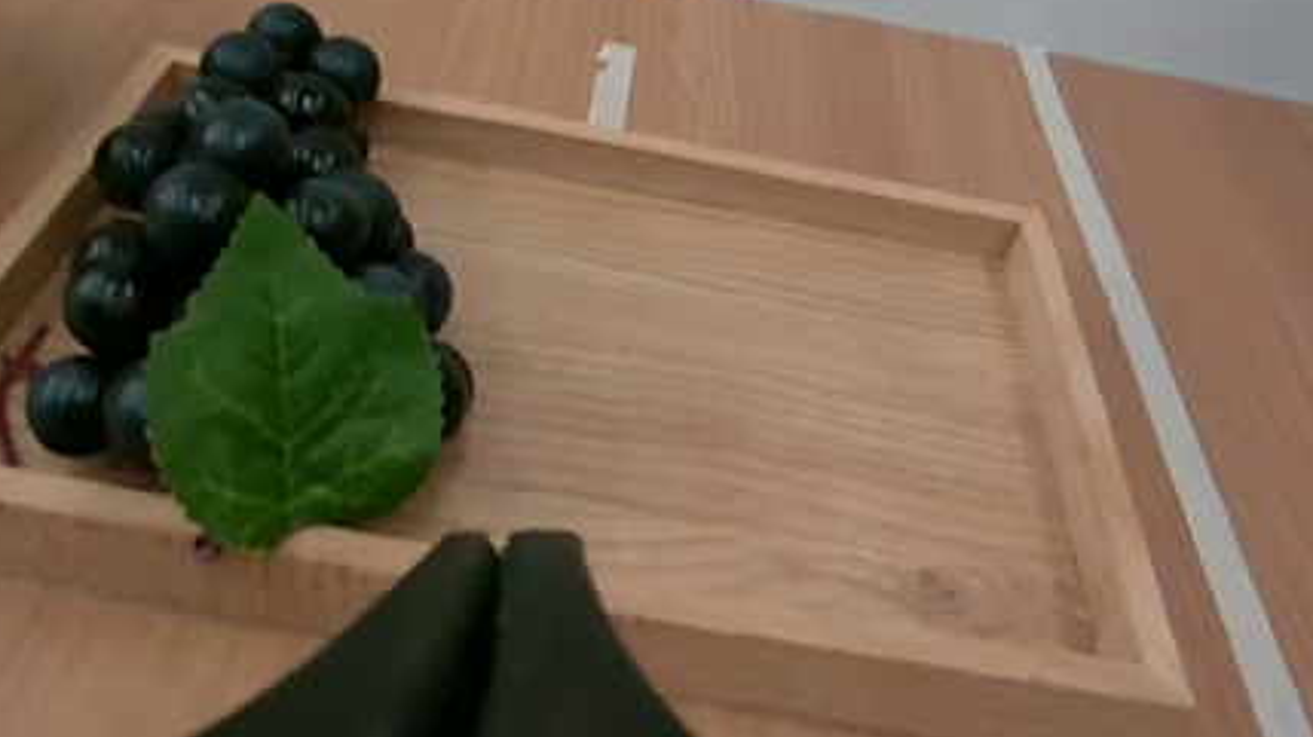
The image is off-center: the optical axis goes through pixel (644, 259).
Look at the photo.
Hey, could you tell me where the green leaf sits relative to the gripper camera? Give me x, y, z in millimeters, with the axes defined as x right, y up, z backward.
[-64, -23, -216]

